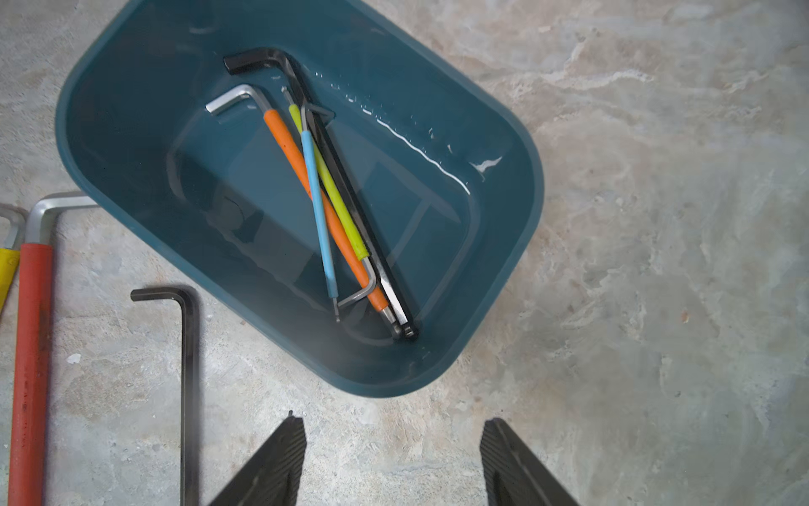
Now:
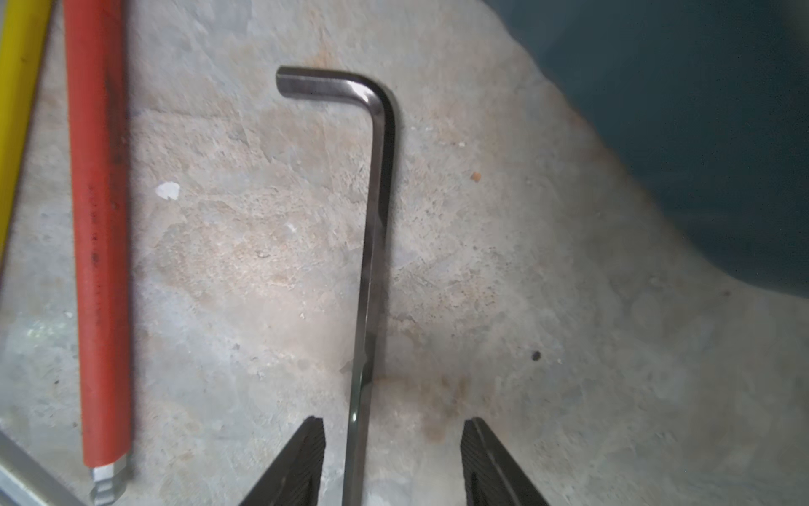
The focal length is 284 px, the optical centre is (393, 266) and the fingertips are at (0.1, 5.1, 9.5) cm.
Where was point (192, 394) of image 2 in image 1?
[84, 483]
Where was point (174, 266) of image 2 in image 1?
[75, 402]
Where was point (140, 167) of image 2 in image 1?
[57, 348]
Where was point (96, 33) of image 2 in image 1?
[36, 288]
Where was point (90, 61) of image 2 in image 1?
[31, 303]
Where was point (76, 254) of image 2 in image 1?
[13, 406]
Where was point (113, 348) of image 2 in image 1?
[32, 461]
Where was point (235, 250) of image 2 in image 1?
[113, 385]
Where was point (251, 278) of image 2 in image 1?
[122, 399]
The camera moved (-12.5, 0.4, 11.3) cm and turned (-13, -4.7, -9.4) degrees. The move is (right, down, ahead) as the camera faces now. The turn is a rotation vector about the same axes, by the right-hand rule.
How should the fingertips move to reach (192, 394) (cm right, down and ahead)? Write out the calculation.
Same point in image 1: (84, 483)
Lens distortion: small
Corrected for the turn = (84, 483) rotated by (13, 4.7, 9.4) degrees = (139, 343)
Parallax in x = 139 - 192 = -53 px
Pixels from centre = 139 - 393 = -254 px
Depth = (focal length * move right - pixels from centre * move ahead) / parallax = (284 * (-12.5) - (-254) * 11.3) / (-53) = (-3550 - (-2870.2)) / (-53) = -679.8 / (-53) = 12.8 cm
Right of the camera ~ -9.1 cm
Down from the camera ~ 5.4 cm
From the fingertips = (right, down, depth) - fingertips = (-9.1, 5.4, 12.8) - (0.1, 5.1, 9.5) = (-9.2, 0.3, 3.3) cm
Between the fingers? no
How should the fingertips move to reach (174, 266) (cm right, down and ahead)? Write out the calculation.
Same point in image 1: (75, 402)
Lens distortion: small
Corrected for the turn = (75, 402) rotated by (13, 4.7, 9.4) degrees = (128, 279)
Parallax in x = 128 - 174 = -46 px
Pixels from centre = 128 - 393 = -265 px
Depth = (focal length * move right - pixels from centre * move ahead) / parallax = (284 * (-12.5) - (-265) * 11.3) / (-46) = (-3550 - (-2994.5)) / (-46) = -555.5 / (-46) = 12.1 cm
Right of the camera = (x - centre x) * depth / focal length = (174 - 393) * 12.1 / 284 = -9.3 cm
Down from the camera = (y - centre y) * depth / focal length = (266 - 266) * 12.1 / 284 = 0.0 cm
From the fingertips = (right, down, depth) - fingertips = (-9.3, 0.0, 12.1) - (0.1, 5.1, 9.5) = (-9.4, -5.1, 2.6) cm
Between the fingers? no
